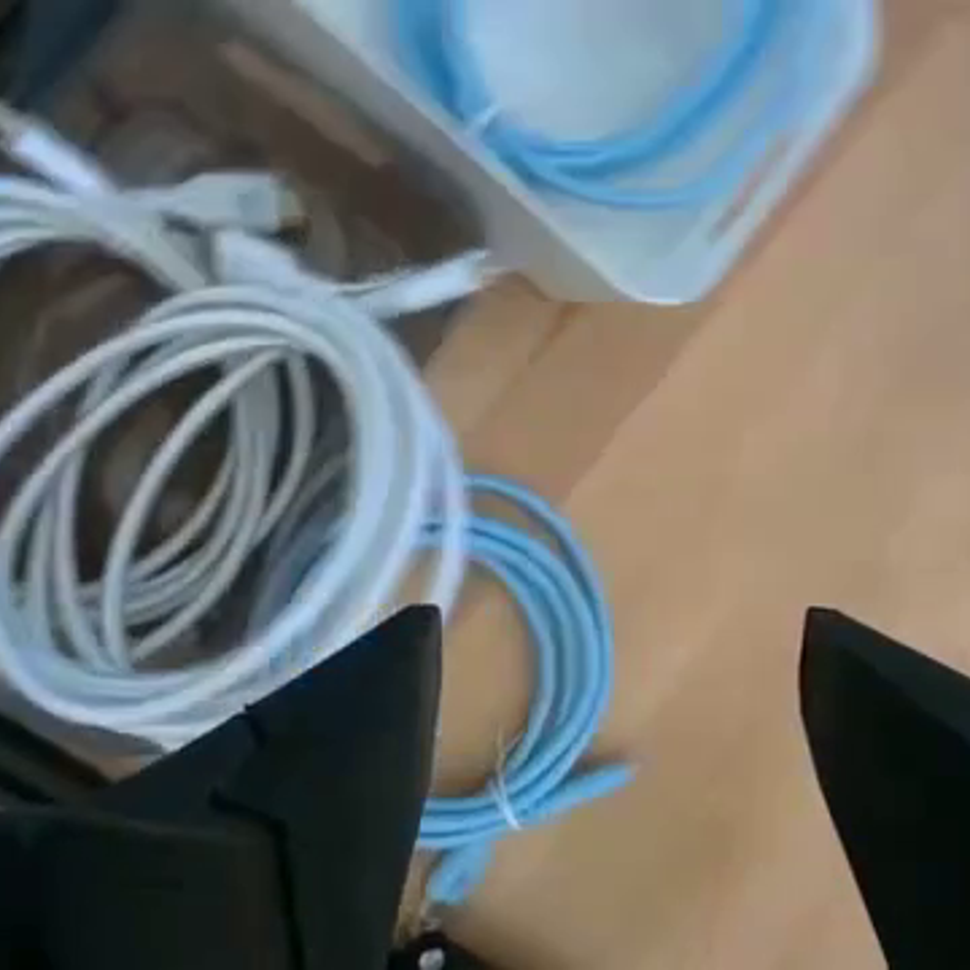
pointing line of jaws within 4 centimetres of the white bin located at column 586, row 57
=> no
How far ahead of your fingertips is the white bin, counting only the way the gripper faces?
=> Still 28.9 centimetres.
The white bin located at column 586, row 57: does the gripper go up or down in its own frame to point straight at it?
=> It's up in the gripper's frame.
